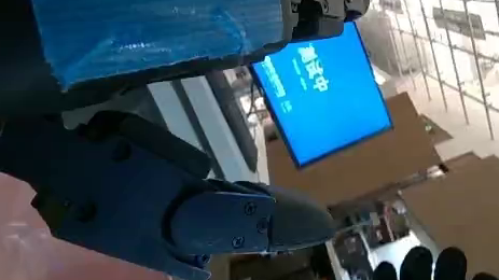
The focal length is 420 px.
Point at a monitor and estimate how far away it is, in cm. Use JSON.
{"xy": [324, 98], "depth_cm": 129.3}
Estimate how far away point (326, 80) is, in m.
1.276
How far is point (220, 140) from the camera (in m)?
1.067
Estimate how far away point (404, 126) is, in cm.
340.1
